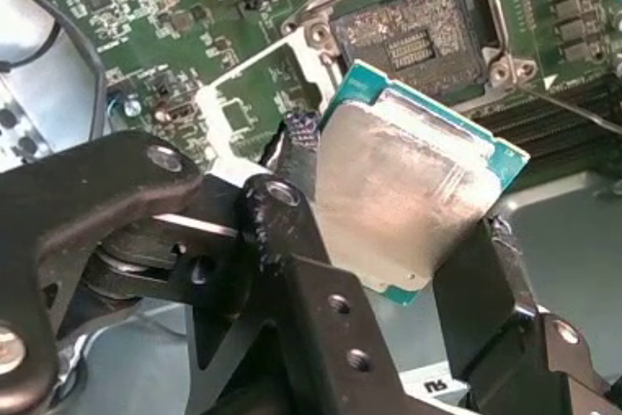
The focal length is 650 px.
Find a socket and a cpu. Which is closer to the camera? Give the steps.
Socket: pixel (399, 28), depth ≈ 28.4 cm
Cpu: pixel (402, 196), depth ≈ 14.6 cm
Comparison: 14.6 < 28.4
Closer: cpu
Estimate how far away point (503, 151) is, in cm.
14.2
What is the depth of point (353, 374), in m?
0.076
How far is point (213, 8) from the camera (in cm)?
28.5
